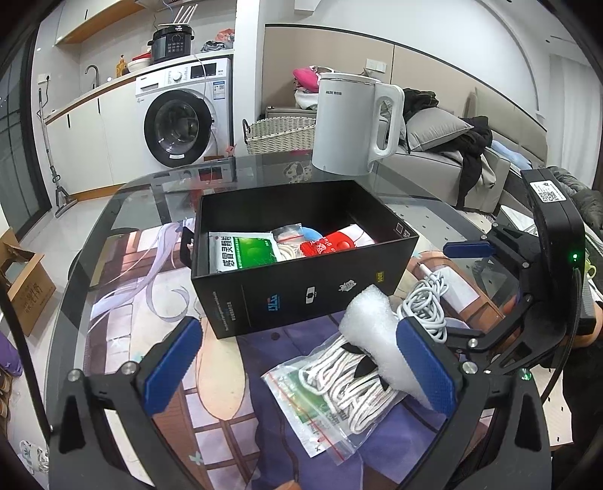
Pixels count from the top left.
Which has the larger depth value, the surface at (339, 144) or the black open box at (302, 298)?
The surface at (339, 144) sits farther back.

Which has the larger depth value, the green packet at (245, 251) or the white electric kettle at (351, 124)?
The white electric kettle sits farther back.

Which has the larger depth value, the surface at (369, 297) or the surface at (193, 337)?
The surface at (369, 297) sits farther back.

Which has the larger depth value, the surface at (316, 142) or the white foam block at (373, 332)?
The surface at (316, 142) sits farther back.

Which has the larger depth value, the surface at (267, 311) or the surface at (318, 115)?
The surface at (318, 115) sits farther back.

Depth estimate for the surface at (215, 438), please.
11.1 cm.

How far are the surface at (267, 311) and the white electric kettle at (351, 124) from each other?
Roughly 41.1 cm.

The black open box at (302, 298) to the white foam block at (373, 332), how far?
Straight line: 6.3 cm.

